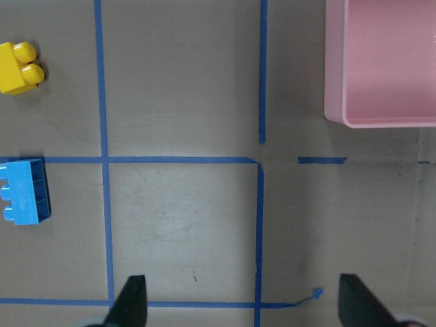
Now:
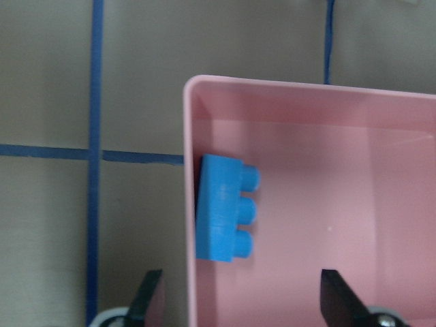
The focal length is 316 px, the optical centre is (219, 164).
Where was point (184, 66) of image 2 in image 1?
out of view
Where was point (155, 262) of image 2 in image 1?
[305, 67]
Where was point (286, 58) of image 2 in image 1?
out of view
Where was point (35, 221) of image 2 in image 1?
[230, 39]
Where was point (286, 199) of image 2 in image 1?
[401, 20]
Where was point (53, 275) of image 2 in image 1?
[242, 75]
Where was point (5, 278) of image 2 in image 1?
[215, 76]
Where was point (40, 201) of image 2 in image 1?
[233, 26]
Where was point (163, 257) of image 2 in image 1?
[311, 64]
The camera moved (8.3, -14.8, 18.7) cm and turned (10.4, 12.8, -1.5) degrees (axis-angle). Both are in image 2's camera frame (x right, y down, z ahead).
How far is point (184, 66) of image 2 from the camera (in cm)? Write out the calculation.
In image 1: out of view, so can't triangulate
Depth by eye ~ 32.0 cm
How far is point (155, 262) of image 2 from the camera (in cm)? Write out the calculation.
In image 1: (305, 67)
Lens distortion: small
Corrected for the turn = (305, 67) rotated by (-10.4, -12.8, 1.5) degrees = (232, 131)
Parallax in y = 131 - 262 = -131 px
Pixels from centre = 131 - 164 = -33 px
Depth = (focal length * move down - pixels from centre * move ahead) / parallax = (316 * (-14.8) - (-33) * 18.7) / (-131) = (-4676.8 - (-617.1)) / (-131) = -4059.7 / (-131) = 31.0 cm
